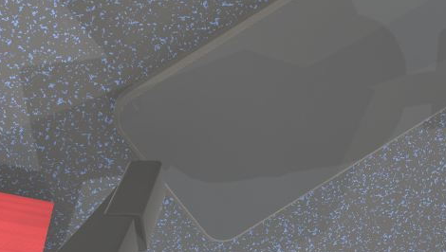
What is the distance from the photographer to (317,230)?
0.227 meters

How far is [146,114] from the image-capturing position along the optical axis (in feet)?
0.607

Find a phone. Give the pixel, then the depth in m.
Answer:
(336, 65), 0.187 m

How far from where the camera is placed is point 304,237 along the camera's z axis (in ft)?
0.744

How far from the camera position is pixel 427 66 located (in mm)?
192

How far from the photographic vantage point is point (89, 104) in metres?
0.190

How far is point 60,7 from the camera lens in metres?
0.175

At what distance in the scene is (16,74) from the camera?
0.182m
